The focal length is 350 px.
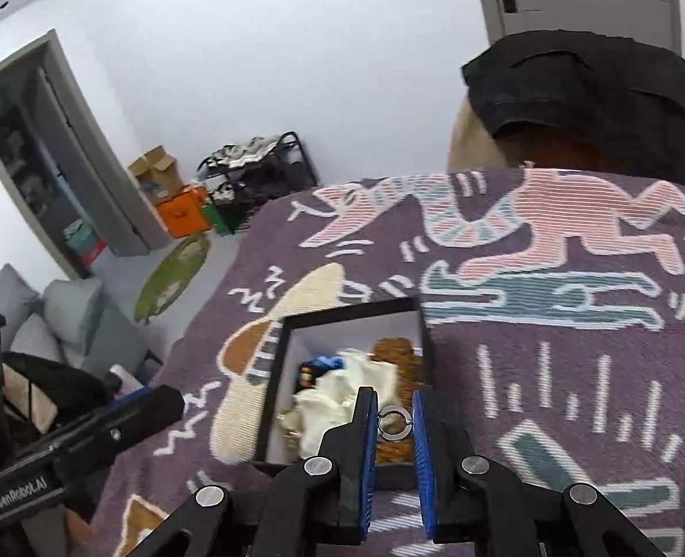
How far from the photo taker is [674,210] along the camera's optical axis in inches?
9.63

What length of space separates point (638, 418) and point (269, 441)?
248mm

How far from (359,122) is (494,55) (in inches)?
49.01

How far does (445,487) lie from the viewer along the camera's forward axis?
0.066 meters

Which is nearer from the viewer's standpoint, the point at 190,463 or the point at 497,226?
the point at 190,463

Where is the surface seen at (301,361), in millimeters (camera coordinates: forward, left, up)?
(264, 32, -62)

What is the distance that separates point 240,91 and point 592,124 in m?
1.767

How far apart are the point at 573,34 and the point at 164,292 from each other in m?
2.310

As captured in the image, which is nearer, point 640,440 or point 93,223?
point 640,440

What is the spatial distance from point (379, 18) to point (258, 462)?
1631mm

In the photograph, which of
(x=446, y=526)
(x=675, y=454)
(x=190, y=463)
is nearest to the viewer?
(x=446, y=526)

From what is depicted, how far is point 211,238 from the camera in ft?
7.534

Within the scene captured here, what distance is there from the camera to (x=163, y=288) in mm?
2105

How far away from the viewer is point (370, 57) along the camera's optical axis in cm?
137.7

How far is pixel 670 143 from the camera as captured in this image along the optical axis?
315 mm

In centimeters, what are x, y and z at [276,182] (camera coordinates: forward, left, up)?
(183.6, 36.5, 51.4)

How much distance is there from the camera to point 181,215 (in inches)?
94.16

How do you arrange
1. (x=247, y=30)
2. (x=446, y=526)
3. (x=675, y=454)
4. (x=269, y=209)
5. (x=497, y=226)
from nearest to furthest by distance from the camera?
(x=446, y=526), (x=675, y=454), (x=497, y=226), (x=269, y=209), (x=247, y=30)

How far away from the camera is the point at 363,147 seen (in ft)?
5.716

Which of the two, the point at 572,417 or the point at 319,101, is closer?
the point at 572,417

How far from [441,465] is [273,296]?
0.325 metres

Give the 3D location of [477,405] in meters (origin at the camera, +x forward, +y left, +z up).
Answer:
(0.219, -0.092, -0.087)

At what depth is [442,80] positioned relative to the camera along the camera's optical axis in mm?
1354
